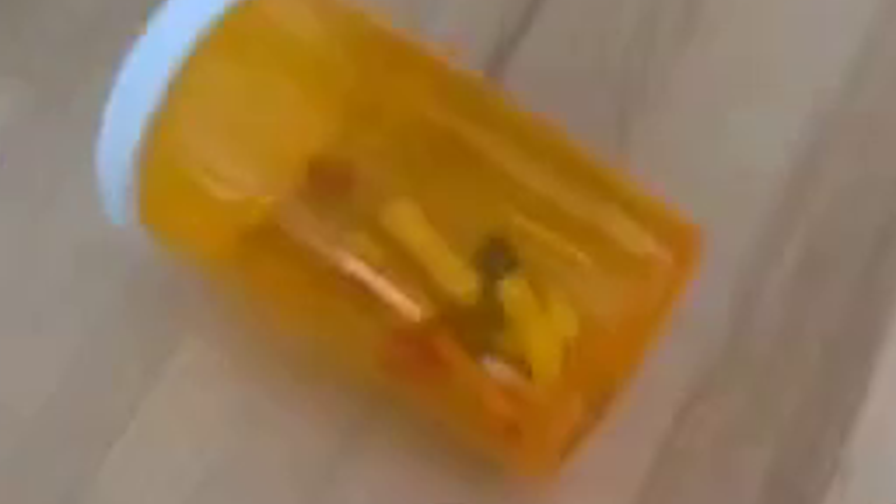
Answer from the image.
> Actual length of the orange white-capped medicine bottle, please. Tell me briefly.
End to end, the orange white-capped medicine bottle spans about 7.1 cm.
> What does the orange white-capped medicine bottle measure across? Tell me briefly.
The breadth of the orange white-capped medicine bottle is about 4.0 cm.
